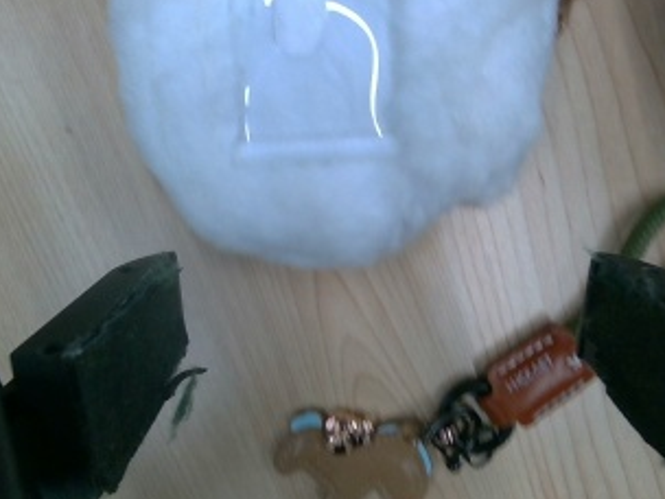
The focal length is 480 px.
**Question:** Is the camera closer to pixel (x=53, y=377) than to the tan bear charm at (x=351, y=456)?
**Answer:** yes

